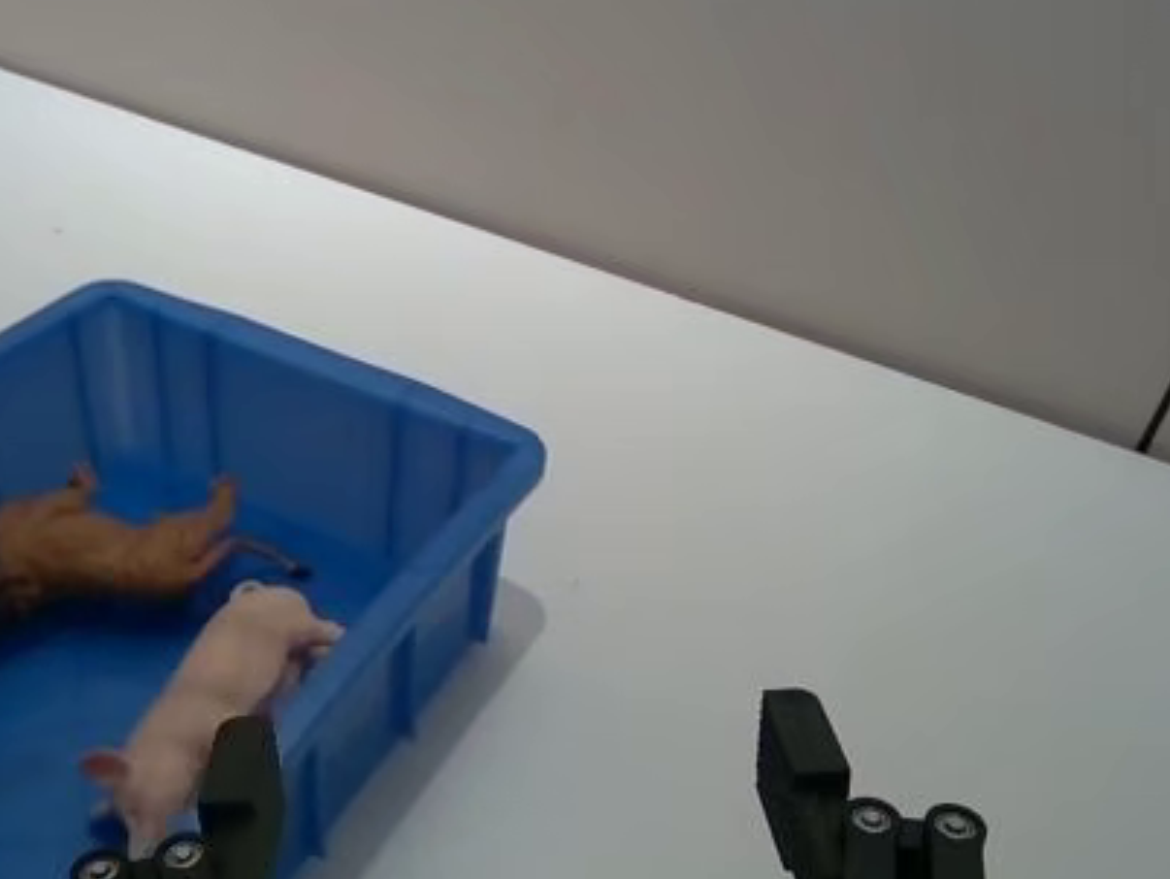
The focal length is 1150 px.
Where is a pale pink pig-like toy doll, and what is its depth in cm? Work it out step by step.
Location: (248, 659)
Opposite edges: (115, 807), (301, 595)
Size in pixels = sqrt((301 - 115)^2 + (807 - 595)^2) = 282 px
Actual size: about 8.2 cm
Depth = focal length * actual size / size in pixels = 1150 * 8.2 / 282 = 33.4 cm
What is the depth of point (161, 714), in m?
0.309
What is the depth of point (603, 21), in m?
0.540
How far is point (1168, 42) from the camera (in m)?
0.436
